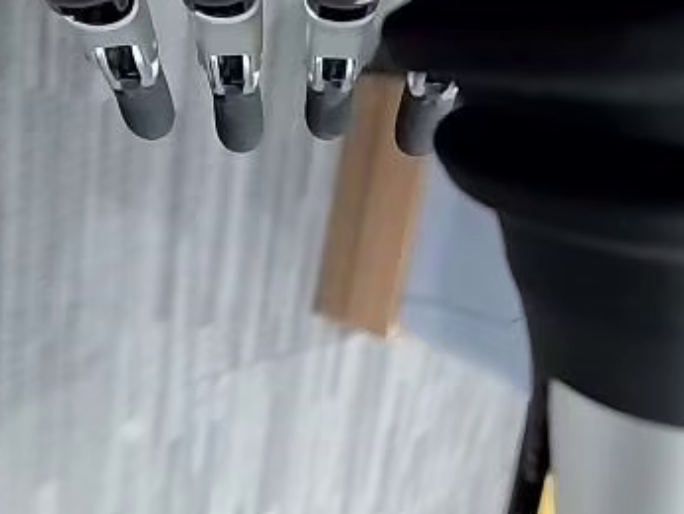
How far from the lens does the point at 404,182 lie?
923 millimetres

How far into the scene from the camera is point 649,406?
6.6cm

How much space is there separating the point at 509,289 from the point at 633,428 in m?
0.826

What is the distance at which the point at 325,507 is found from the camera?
1250 mm

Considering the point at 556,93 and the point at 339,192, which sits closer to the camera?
the point at 556,93

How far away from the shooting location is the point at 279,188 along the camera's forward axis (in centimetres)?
86.7

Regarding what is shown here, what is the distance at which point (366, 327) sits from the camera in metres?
0.963

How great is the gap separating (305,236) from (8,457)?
499 mm

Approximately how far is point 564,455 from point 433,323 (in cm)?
85.7

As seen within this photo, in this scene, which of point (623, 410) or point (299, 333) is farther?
point (299, 333)

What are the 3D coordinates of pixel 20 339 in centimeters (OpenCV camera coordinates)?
(-33.8, 8.7, 61.9)

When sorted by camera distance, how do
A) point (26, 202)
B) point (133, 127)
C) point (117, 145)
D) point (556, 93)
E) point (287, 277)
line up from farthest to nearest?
1. point (287, 277)
2. point (117, 145)
3. point (26, 202)
4. point (133, 127)
5. point (556, 93)

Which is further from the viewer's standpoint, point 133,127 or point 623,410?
point 133,127

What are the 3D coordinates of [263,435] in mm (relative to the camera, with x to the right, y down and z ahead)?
(-129, 295, 1006)

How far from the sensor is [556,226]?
64 millimetres

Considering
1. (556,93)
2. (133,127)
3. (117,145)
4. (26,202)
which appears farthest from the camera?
(117,145)

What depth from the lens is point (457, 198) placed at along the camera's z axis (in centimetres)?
89.9

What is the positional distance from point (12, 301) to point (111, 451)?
0.261 metres

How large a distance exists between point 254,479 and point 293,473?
0.111m

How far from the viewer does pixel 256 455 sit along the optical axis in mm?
1007

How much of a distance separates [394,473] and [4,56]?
122.8cm

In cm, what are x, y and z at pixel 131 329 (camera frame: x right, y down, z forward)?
(-25.6, 8.8, 72.9)

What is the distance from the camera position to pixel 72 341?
668 mm
